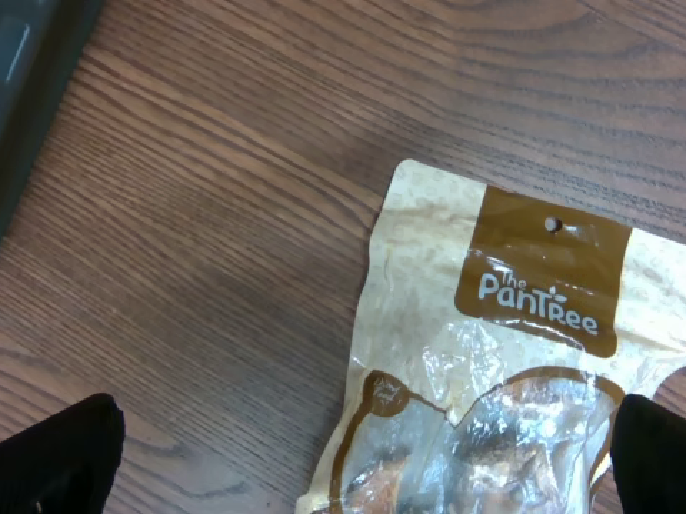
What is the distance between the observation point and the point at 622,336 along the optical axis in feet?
0.629

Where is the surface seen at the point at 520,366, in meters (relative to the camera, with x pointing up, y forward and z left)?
(-0.046, 0.193, -0.075)

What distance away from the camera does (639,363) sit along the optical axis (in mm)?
190

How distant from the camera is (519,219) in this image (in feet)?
0.694

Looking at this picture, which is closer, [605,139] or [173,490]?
[605,139]

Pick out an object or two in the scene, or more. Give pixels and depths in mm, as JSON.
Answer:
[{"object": "Pantree snack bag", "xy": [545, 287], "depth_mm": 198}]

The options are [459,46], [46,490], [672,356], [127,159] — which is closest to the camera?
[46,490]

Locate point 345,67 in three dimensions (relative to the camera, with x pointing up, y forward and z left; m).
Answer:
(0.092, 0.226, -0.001)

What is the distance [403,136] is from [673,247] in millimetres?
135

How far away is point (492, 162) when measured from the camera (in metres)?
0.218

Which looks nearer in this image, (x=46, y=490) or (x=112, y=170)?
(x=46, y=490)

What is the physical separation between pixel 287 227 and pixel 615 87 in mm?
168

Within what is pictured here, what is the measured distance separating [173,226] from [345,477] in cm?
15.0

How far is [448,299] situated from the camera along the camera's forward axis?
0.660ft

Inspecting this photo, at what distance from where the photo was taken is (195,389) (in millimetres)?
241

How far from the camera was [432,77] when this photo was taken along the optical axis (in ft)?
0.724

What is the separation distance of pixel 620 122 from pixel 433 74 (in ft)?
0.294

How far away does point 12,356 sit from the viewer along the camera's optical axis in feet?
0.837
